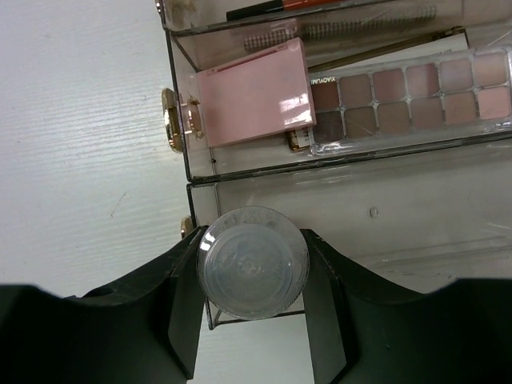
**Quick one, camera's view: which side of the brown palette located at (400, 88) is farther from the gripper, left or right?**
Right

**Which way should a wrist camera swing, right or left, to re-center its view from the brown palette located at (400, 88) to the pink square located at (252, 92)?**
Left

